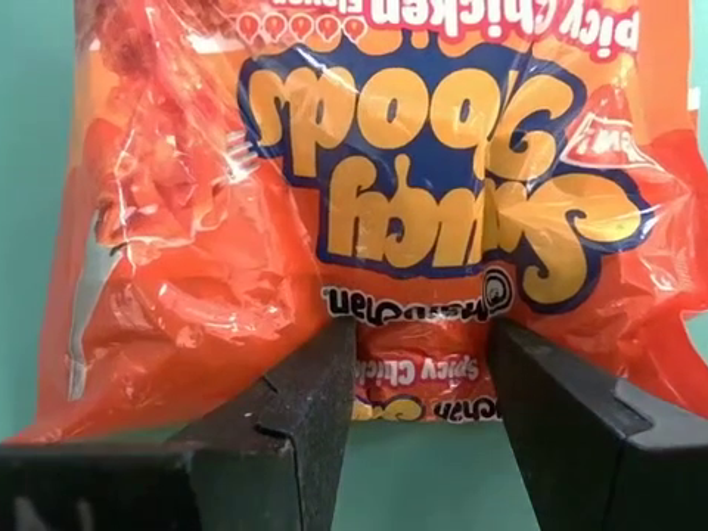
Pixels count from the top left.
Give the depth of the packet at (409, 164) relative to the camera.
about 92 millimeters

In the wrist cam, what up/down offset separates the end effector's pointing axis from the packet at (409, 164)?
up 42 millimeters

what sideways move puts the gripper in line with the packet at (409, 164)?
left 7 millimeters

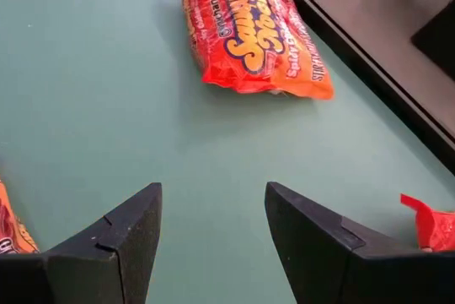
Give the depth of the red-and-yellow packet at (253, 46) relative to the camera.
about 212 millimeters

In the wrist cam, what up/down offset separates the end effector's pointing axis from the red-and-yellow packet at (253, 46)?
up 58 millimeters

what sideways move puts the gripper in line with the red-and-yellow packet at (253, 46)?
right 34 millimeters

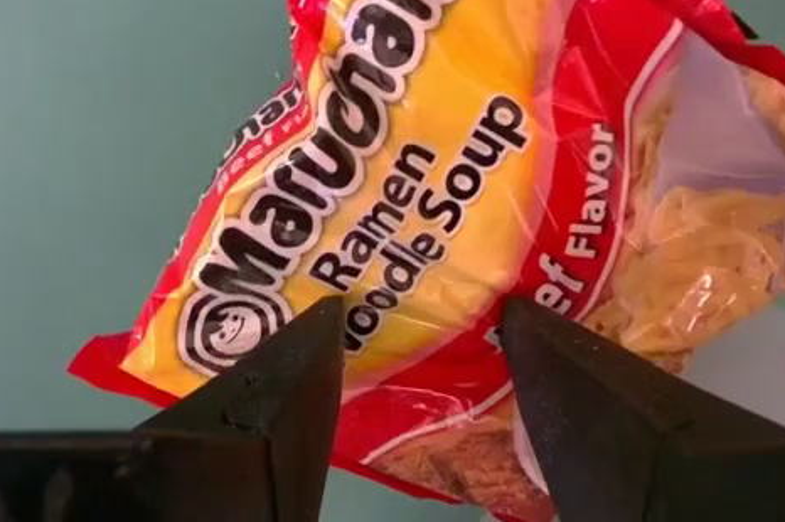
Give the depth of the yellow Maruchan noodle packet at (534, 137) relative to the camera.
about 95 millimeters

In the wrist cam, what up/down offset separates the end effector's pointing axis from the yellow Maruchan noodle packet at (534, 137)?
up 37 millimeters

what sideways move puts the gripper in line with the yellow Maruchan noodle packet at (534, 137)?
right 17 millimeters

